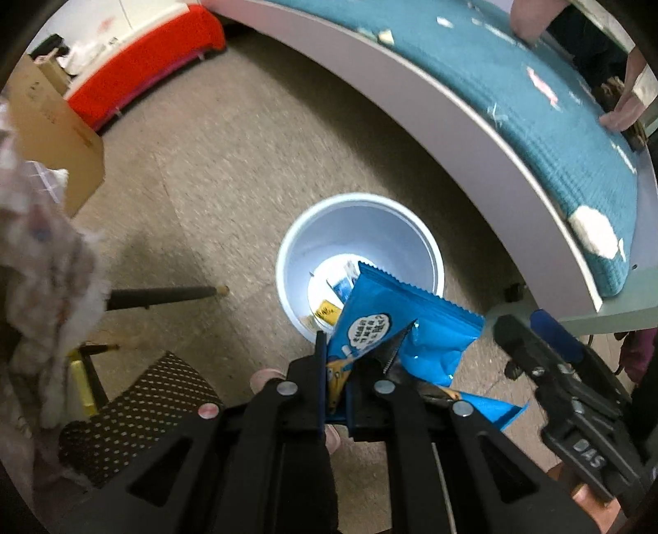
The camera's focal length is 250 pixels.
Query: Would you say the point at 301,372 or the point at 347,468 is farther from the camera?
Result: The point at 347,468
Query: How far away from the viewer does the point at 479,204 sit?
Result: Roughly 35.9cm
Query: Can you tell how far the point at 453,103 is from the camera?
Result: Roughly 26.8cm
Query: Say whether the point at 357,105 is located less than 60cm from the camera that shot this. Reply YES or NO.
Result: NO
